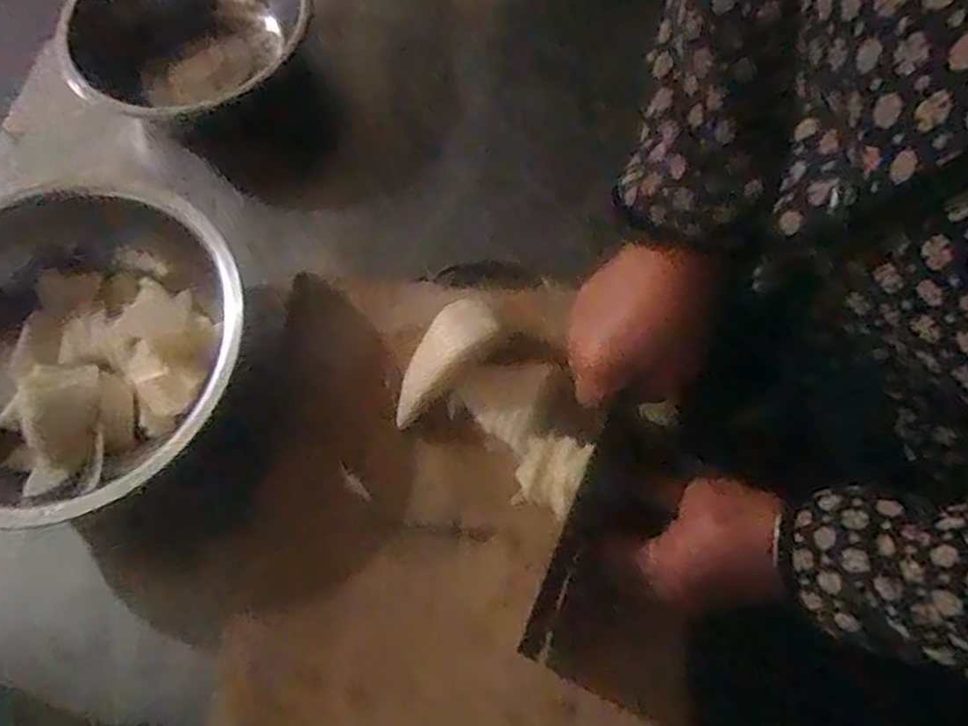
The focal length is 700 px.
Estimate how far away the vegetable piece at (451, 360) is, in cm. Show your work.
Endpoints: (395, 420), (500, 322)
True size ≈ 10.5 cm
Apparent size = √((500 − 395)² + (420 − 322)²) = 144 px
Distance = focal length × true size ÷ apparent size = 700 × 10.5 ÷ 144 = 51.0 cm
